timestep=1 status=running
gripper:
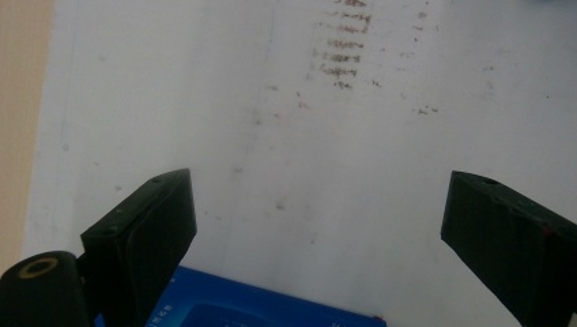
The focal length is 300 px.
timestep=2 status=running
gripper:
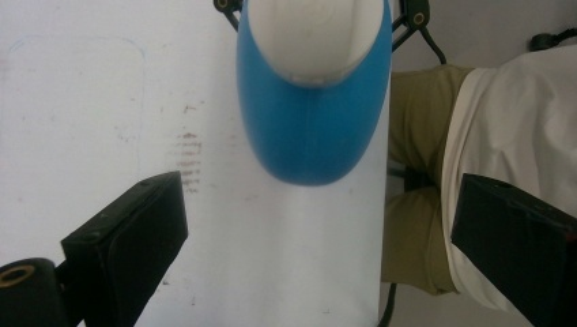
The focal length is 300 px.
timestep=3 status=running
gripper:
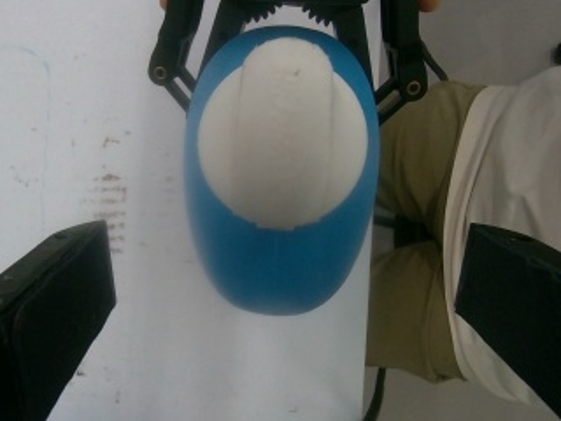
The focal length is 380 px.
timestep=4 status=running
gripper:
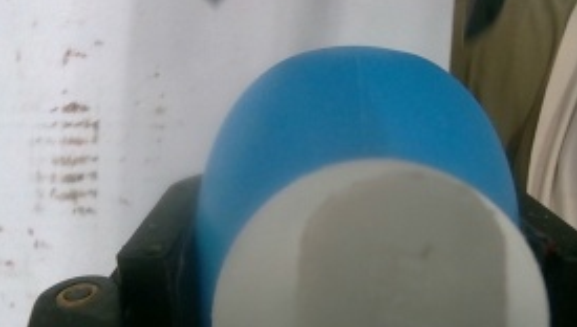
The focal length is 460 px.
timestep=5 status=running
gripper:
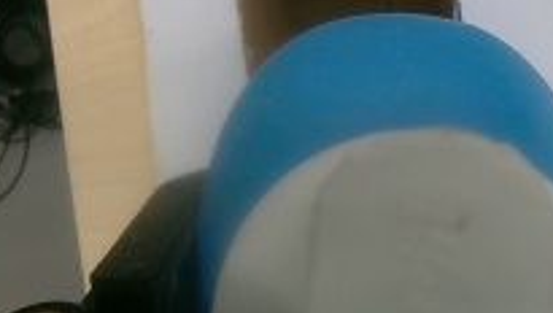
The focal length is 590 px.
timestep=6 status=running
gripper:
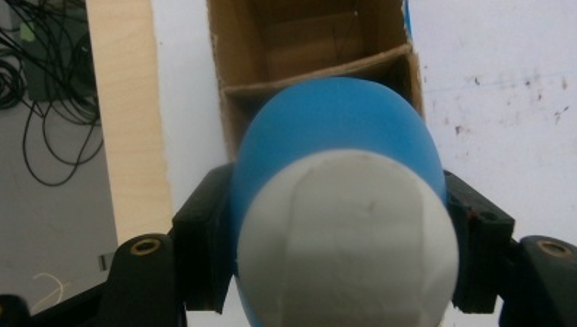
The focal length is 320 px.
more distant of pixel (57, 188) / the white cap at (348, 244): pixel (57, 188)
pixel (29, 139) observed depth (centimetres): 116.3
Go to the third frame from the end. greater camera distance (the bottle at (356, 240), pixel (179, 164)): pixel (179, 164)
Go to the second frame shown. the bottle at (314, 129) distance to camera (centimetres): 9.8
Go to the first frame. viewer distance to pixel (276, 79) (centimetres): 25.0
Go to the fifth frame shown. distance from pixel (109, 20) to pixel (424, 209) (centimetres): 48.2
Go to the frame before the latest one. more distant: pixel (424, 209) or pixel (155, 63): pixel (155, 63)
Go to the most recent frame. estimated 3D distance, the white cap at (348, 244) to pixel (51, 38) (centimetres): 134.9
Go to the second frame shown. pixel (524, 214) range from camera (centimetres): 6.9
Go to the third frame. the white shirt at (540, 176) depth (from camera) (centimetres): 39.7
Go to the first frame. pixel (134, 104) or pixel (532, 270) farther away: pixel (134, 104)
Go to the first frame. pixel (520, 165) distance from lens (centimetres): 23.7
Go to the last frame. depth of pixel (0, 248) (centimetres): 120.5
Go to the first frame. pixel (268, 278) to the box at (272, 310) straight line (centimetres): 3.1
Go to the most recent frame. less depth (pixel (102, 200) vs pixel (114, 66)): pixel (114, 66)
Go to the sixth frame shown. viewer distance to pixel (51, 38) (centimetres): 105.9
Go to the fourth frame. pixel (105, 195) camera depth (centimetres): 29.5
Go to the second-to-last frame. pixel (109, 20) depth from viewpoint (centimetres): 50.1
